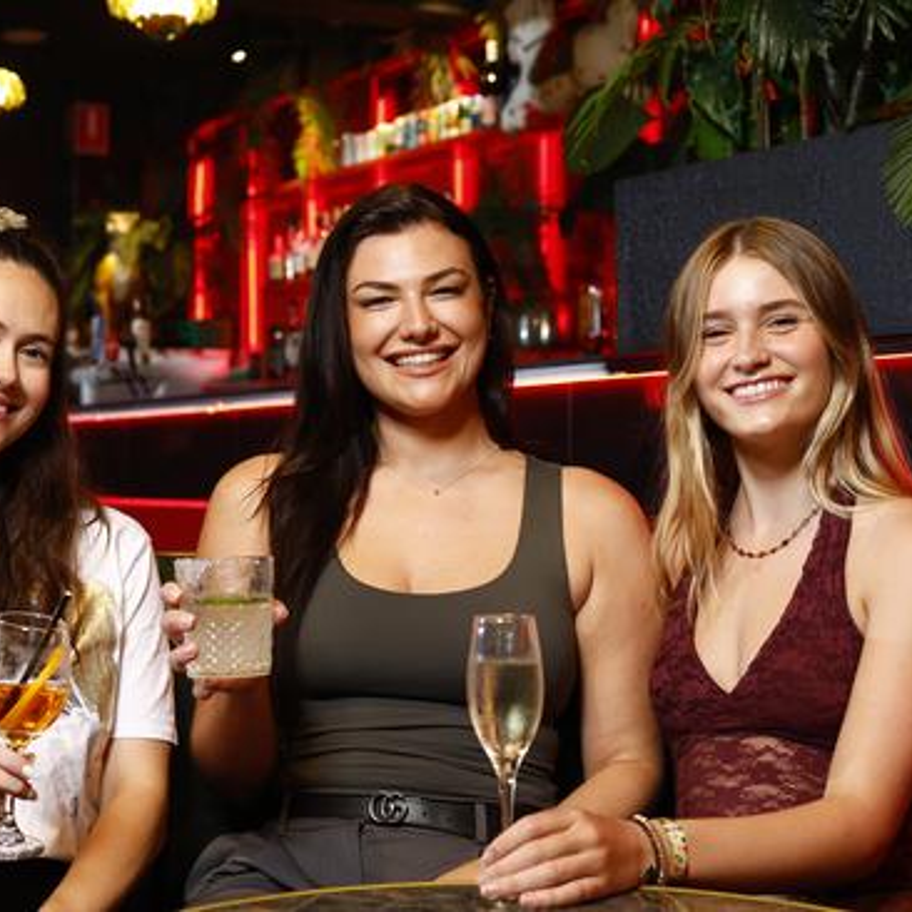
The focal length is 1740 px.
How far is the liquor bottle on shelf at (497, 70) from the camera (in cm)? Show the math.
Endpoints: (504, 40), (495, 99)
Actual size ≈ 24.8 cm
Size in pixels = √((504 − 495)² + (99 − 40)²) = 60 px
Depth = focal length × actual size / size in pixels = 1740 × 24.8 / 60 = 719.2 cm
